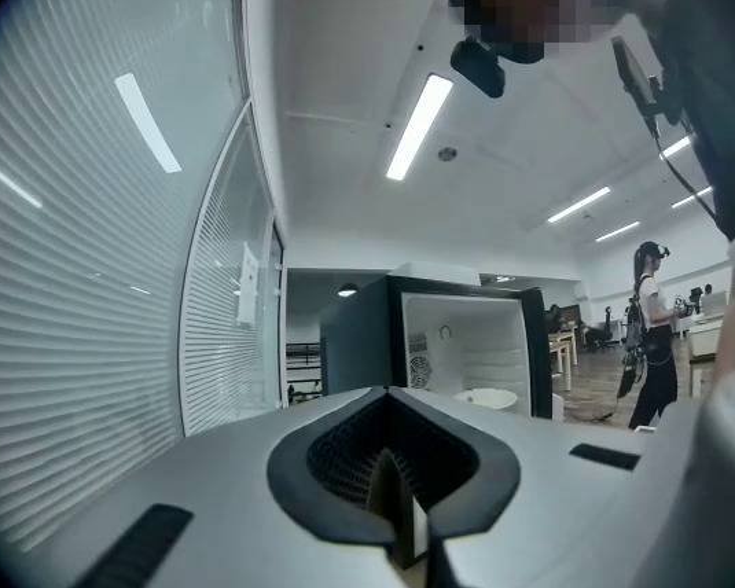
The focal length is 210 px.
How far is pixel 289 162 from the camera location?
2.320 metres

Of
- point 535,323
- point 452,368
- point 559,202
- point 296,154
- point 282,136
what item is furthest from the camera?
point 559,202

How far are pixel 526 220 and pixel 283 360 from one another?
532.3cm

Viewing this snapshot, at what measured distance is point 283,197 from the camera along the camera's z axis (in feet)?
7.296

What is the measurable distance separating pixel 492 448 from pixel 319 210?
3.443 m

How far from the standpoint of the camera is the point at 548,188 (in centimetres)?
276.3

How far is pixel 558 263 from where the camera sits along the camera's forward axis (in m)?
4.279

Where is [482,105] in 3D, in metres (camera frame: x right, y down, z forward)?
(1.322, -2.227, 1.698)

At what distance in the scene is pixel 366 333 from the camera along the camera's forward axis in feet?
1.017

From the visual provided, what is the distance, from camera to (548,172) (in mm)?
2435

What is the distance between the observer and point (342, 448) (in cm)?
7.6

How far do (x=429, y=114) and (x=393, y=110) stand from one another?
79.7 centimetres

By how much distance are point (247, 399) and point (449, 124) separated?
336.9 cm

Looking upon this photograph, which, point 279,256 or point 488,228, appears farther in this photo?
point 488,228

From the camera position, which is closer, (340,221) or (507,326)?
(507,326)

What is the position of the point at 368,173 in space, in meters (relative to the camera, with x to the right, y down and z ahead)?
(0.002, -1.761, 2.781)

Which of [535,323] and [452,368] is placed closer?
[535,323]

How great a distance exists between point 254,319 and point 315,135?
2242 millimetres

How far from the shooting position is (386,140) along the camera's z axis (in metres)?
2.264

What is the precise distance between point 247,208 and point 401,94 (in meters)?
2.003

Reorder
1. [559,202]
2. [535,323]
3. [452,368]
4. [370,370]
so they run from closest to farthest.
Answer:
[370,370], [535,323], [452,368], [559,202]

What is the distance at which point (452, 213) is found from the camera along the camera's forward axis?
3.620 metres

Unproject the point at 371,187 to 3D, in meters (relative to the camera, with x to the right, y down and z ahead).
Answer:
(0.050, -1.682, 3.056)
